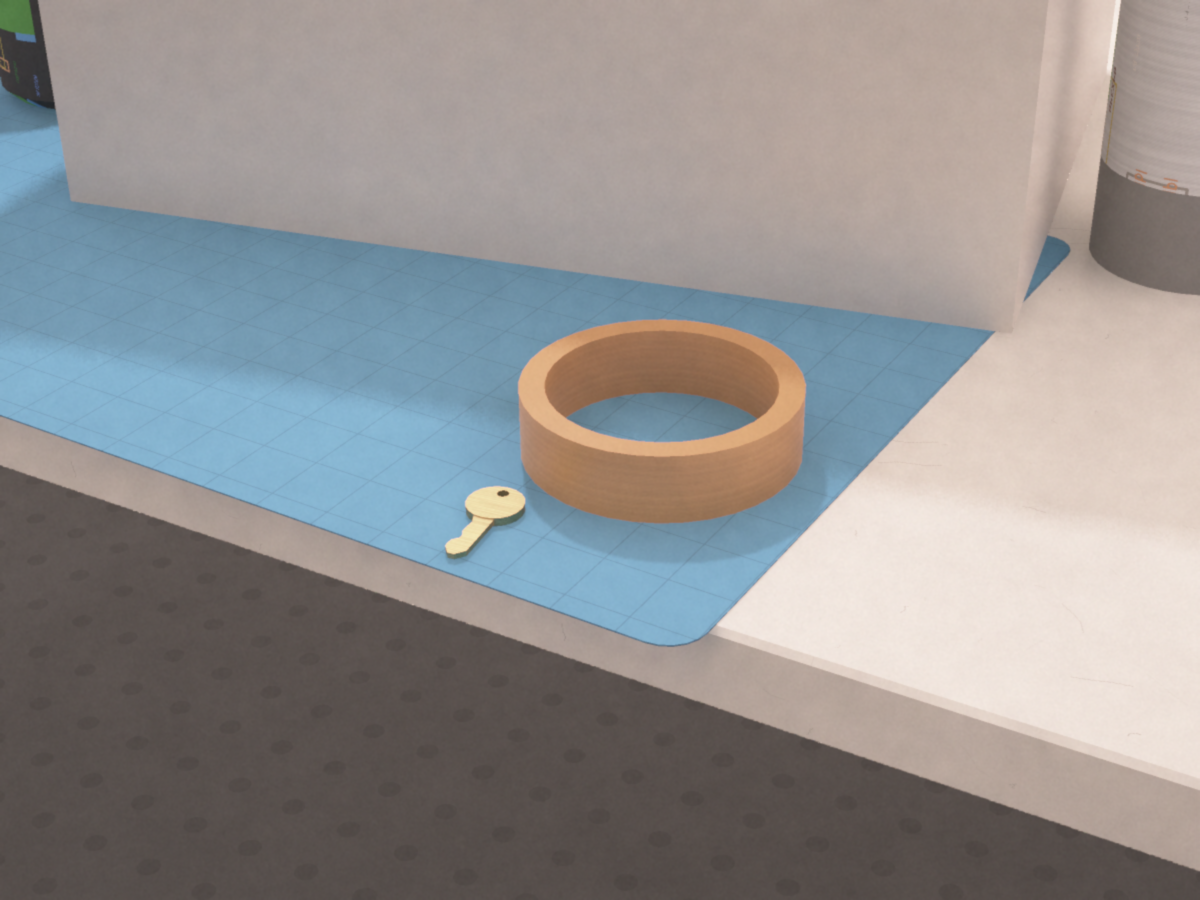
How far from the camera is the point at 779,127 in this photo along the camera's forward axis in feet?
2.25

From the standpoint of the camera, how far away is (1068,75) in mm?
743

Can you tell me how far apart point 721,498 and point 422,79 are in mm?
235

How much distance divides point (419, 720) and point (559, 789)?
0.455 feet

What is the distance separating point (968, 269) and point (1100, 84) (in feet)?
0.90

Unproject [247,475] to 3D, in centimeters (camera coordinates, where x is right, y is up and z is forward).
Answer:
(-11.4, -0.8, 61.1)

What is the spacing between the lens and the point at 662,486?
57.7 cm

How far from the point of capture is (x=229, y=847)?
4.448 feet

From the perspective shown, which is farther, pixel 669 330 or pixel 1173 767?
pixel 669 330

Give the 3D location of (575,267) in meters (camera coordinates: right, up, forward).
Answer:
(-0.010, 0.072, 0.742)

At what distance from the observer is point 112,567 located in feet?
5.47

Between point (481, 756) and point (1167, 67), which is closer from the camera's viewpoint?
point (1167, 67)

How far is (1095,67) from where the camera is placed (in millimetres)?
865

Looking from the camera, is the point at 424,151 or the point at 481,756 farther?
the point at 481,756

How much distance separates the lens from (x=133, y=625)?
5.225 ft

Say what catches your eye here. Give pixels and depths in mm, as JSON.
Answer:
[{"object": "key", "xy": [486, 516], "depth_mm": 583}]

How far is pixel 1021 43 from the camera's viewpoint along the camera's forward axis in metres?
0.64

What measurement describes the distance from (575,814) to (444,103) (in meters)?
0.77
